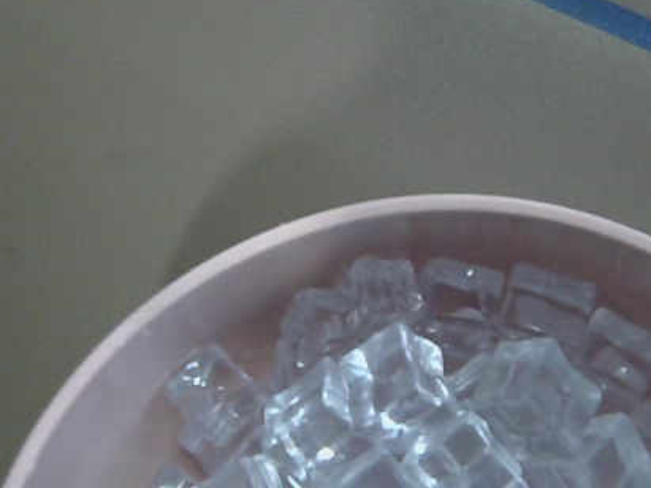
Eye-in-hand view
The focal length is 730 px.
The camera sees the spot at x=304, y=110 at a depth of 0.25 meters.
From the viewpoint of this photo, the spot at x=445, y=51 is 0.25 meters away.
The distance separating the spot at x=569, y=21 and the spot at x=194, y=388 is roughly 0.17 meters.
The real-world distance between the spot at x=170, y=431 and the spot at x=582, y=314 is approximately 0.12 meters.
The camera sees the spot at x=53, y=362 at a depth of 0.26 meters.
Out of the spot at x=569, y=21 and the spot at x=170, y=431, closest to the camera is the spot at x=170, y=431.
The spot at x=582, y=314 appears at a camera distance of 0.19 meters.
